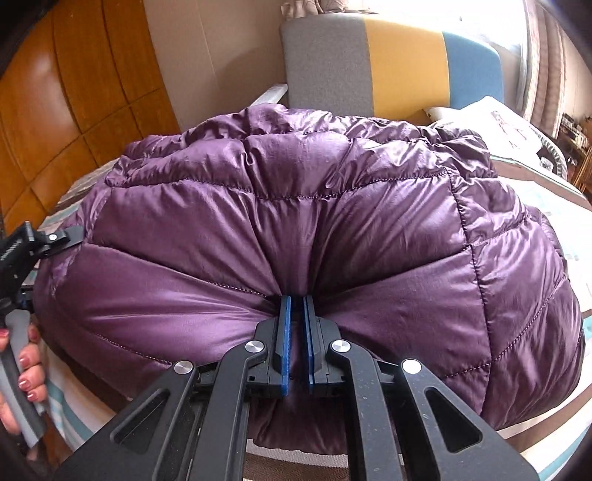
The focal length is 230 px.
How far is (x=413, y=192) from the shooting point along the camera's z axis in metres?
0.117

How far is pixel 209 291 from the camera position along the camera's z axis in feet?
0.381

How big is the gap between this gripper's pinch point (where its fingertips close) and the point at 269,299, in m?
0.019

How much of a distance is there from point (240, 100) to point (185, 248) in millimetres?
1450

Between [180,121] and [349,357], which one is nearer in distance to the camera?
[349,357]

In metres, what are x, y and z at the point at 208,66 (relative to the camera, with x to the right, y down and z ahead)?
(-0.557, -1.151, 1.020)

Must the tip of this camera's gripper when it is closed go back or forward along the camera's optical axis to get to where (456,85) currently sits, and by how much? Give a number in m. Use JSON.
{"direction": "forward", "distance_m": 0.516}

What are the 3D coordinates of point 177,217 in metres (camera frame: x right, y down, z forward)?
(-0.072, -0.019, 0.125)

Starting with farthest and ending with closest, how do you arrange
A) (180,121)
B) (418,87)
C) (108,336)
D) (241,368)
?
(180,121)
(418,87)
(108,336)
(241,368)

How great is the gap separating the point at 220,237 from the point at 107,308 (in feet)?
0.285

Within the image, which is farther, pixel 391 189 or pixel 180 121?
pixel 180 121

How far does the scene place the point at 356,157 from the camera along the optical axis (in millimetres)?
132

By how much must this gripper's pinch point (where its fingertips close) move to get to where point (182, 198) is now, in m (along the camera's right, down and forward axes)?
(-0.073, -0.068, 0.000)

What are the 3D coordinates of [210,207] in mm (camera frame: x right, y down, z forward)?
(-50, -23, 126)

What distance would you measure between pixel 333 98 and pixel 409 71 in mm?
382

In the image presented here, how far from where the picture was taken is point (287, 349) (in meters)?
0.083

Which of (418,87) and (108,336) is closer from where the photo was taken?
(108,336)

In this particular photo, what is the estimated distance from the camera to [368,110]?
838 millimetres

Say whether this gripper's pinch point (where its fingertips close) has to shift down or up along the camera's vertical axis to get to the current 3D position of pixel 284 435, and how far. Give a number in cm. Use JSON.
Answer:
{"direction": "down", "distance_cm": 4.4}

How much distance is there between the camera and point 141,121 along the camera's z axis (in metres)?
1.027

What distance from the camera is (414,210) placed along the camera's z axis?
0.370ft

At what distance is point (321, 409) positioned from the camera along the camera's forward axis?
78mm

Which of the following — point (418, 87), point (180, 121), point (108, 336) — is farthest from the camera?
point (180, 121)

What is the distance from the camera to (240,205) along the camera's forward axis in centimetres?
12.9

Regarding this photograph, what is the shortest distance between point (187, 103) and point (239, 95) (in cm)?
42.3

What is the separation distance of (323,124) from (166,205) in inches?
5.21

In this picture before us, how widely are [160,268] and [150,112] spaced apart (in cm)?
157.8
